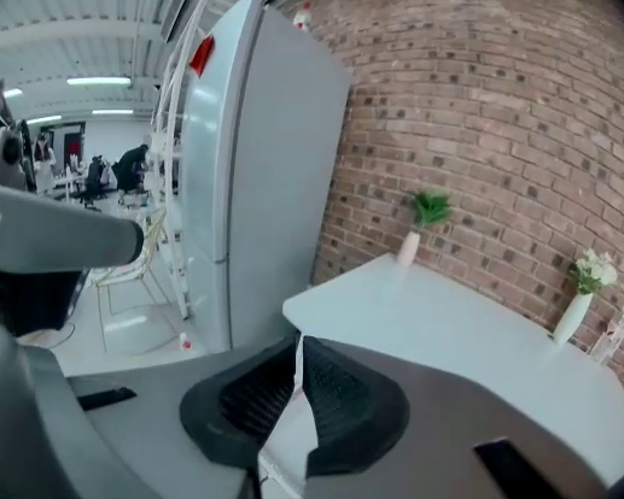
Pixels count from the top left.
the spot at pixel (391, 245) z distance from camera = 76.8 cm.
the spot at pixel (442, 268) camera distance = 64.3 cm.
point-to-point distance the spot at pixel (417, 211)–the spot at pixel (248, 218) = 64.0 cm.
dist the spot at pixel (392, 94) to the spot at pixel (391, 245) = 66.4 cm.
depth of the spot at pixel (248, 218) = 56.8 cm.
